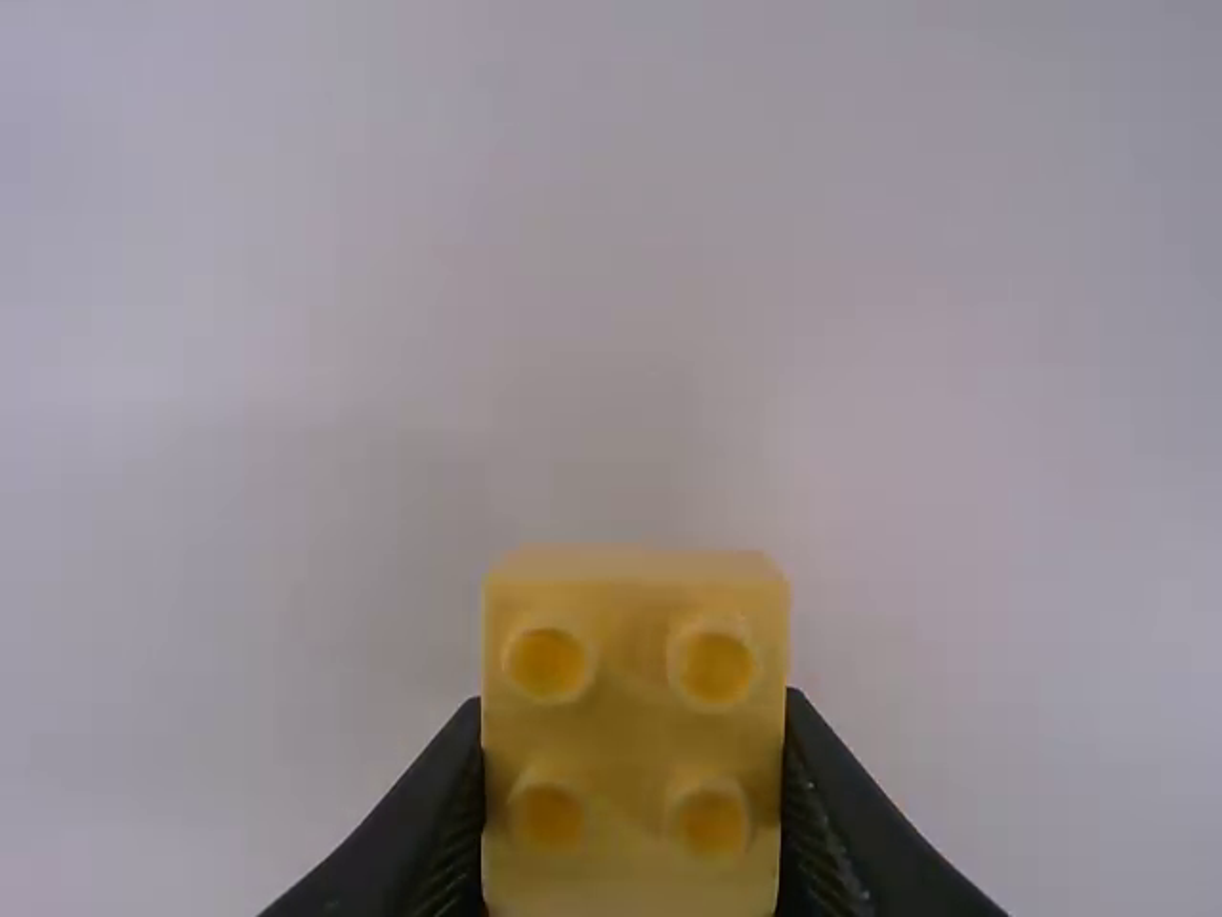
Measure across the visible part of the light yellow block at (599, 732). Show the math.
Physical span ≈ 3.2 cm
Edges: (482, 732), (781, 732)
Span in the image = 781 - 482 = 299 px
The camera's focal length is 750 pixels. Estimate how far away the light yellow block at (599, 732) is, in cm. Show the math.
Distance from the camera = focal length × physical span / span in the image = 750 × 3.2 / 299 = 8.0 cm
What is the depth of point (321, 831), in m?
0.146
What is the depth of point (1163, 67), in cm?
13.8
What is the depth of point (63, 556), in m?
0.147
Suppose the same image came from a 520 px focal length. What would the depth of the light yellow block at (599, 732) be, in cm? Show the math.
Distance from the camera = focal length × physical span / span in the image = 520 × 3.2 / 299 = 5.6 cm
